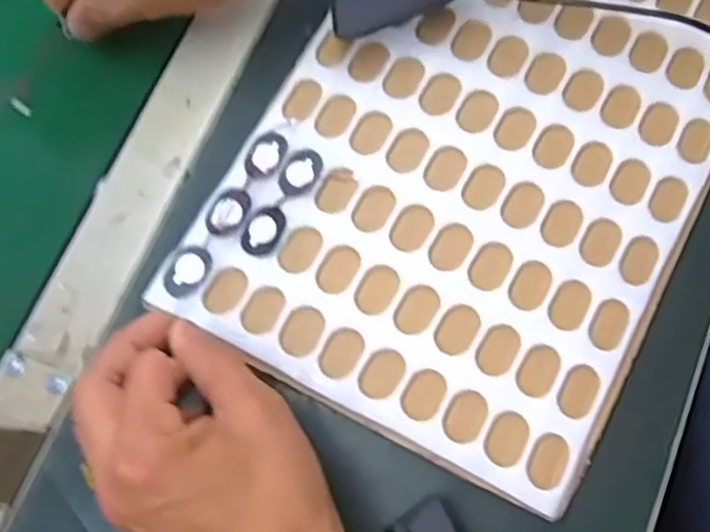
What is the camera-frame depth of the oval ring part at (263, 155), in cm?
37.8
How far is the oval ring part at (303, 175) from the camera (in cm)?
37.5
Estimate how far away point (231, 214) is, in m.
0.365
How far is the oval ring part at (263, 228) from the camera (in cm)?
36.6
